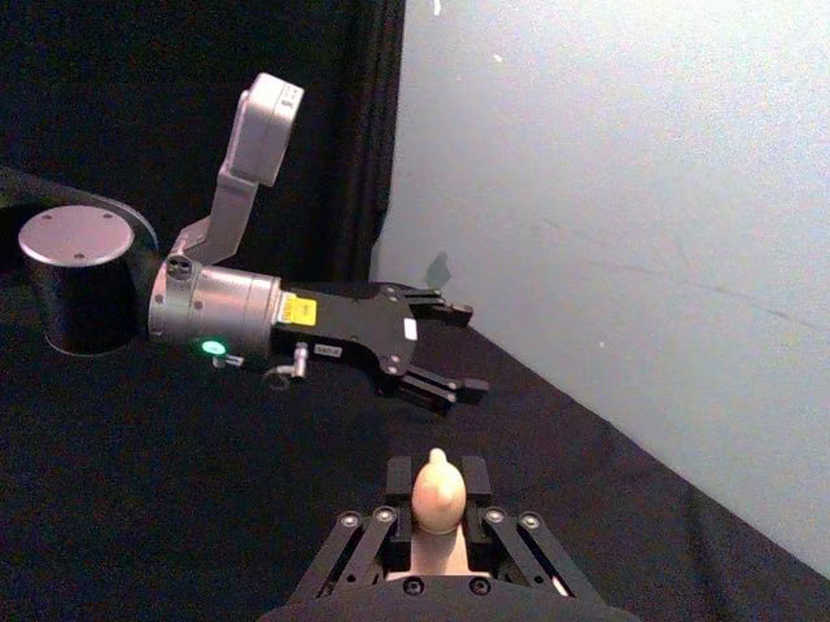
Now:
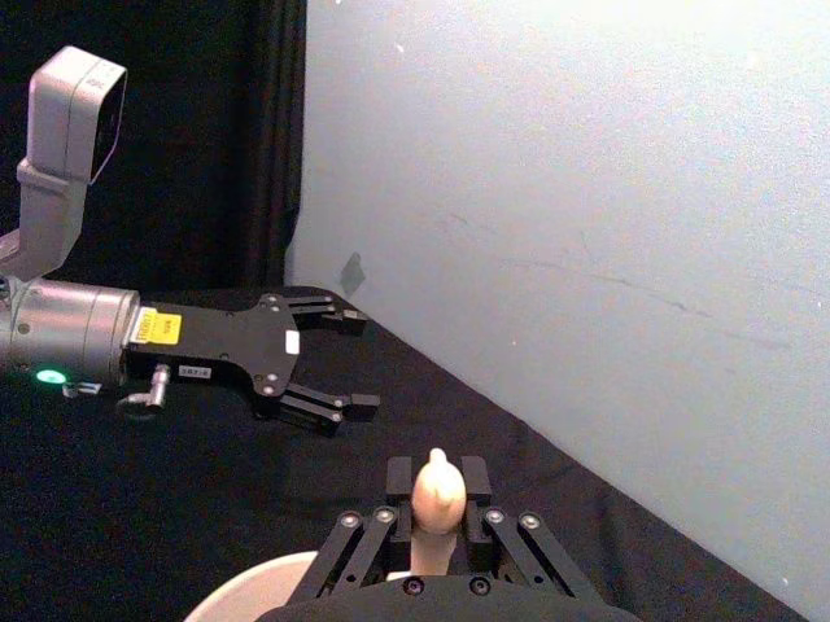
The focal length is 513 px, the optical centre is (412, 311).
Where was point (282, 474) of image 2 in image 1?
[384, 451]
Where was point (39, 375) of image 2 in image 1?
[204, 345]
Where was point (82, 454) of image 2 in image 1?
[215, 419]
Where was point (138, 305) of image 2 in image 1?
[280, 290]
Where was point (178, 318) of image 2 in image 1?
[313, 303]
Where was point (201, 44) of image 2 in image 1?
[307, 54]
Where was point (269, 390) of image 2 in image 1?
[393, 370]
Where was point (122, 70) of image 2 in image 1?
[301, 91]
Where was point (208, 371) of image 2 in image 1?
[339, 350]
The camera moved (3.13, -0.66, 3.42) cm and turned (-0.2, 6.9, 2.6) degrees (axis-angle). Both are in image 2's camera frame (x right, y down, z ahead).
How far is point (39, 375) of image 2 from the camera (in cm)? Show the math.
Same point in image 1: (204, 345)
Lens distortion: small
Corrected for the turn = (204, 345) rotated by (0.2, -6.9, -2.6) degrees = (130, 357)
Parallax in x = 130 - 39 = 91 px
Pixels from centre = 130 - 412 = -282 px
Depth = (focal length × move right - pixels from centre × move ahead) / parallax = (513 × 3.13 - (-282) × 3.42) / 91 = (1605.69 - (-964.44)) / 91 = 2570.13 / 91 = 28.2 cm
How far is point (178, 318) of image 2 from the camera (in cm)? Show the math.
Same point in image 1: (313, 303)
Lens distortion: small
Corrected for the turn = (313, 303) rotated by (0.2, -6.9, -2.6) degrees = (247, 307)
Parallax in x = 247 - 178 = 69 px
Pixels from centre = 247 - 412 = -165 px
Depth = (focal length × move right - pixels from centre × move ahead) / parallax = (513 × 3.13 - (-165) × 3.42) / 69 = (1605.69 - (-564.3)) / 69 = 2169.99 / 69 = 31.4 cm
